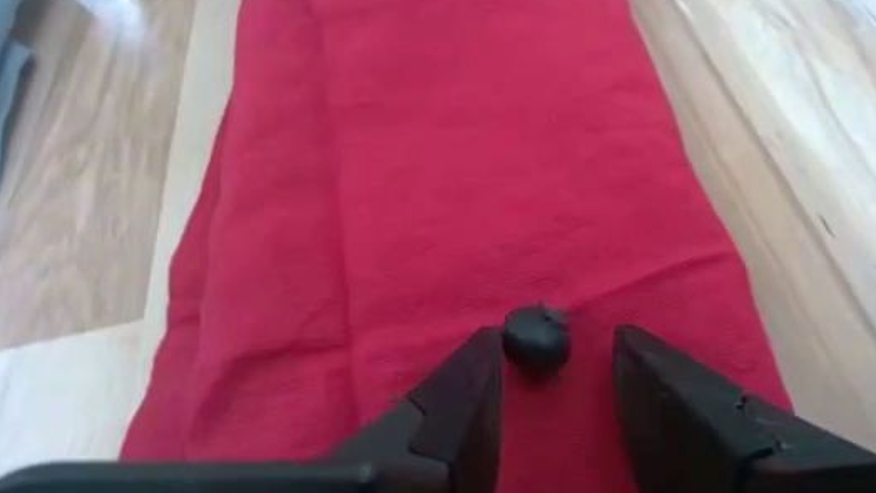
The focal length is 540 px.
how do i move the hand so it points straight at the red cloth at [450, 181], left/right and up/down
(in cm) -> left 2.5, up 2.5
I need the approach-axis distance from the fingertips to the red cloth at [450, 181]. (in cm) Leave out the unit. -> 3.6
